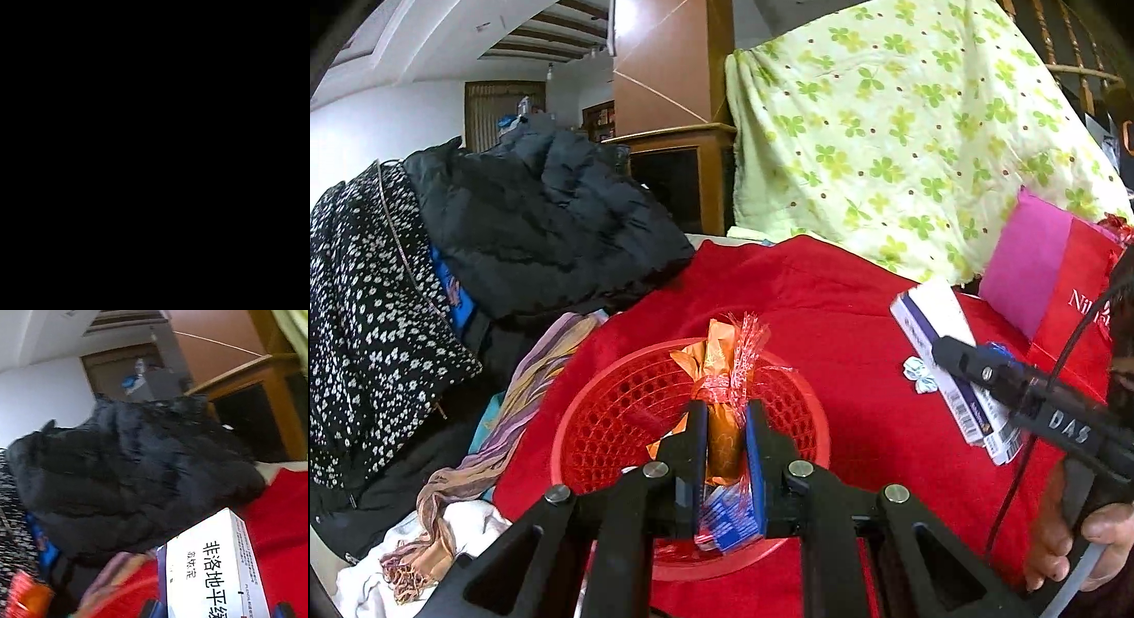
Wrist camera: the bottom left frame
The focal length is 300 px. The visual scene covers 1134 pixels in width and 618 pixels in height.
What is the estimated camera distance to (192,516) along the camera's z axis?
2.133 ft

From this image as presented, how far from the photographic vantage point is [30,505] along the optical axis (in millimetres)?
623

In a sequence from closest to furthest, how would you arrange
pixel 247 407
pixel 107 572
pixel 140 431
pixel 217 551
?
1. pixel 217 551
2. pixel 107 572
3. pixel 140 431
4. pixel 247 407

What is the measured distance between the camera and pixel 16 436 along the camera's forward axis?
12.927ft

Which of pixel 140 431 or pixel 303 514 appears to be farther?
pixel 140 431

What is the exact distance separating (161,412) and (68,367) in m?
4.03

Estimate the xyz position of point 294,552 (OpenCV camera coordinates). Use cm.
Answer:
(26.8, 16.5, 50.2)

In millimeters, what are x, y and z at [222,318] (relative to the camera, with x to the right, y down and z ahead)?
(228, -568, 1013)

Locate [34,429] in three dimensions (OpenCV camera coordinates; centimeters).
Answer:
(-177.3, -57.4, 411.6)

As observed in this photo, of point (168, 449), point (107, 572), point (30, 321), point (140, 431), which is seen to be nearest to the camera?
point (107, 572)

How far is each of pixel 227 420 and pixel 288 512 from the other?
64.3 cm

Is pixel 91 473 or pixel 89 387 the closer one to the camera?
pixel 91 473

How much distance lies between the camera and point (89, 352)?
487.3 cm

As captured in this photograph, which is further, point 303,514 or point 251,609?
point 303,514

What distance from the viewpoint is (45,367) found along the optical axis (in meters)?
4.37

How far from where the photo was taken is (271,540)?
0.54m

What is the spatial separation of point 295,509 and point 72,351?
15.675 feet

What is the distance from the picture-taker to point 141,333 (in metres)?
5.08

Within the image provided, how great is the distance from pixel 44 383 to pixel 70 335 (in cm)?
82.6

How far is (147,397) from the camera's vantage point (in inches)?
184.79

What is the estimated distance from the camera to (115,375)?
16.269 ft

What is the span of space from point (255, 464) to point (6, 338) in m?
3.61

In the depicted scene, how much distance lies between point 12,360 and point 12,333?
70.7 cm
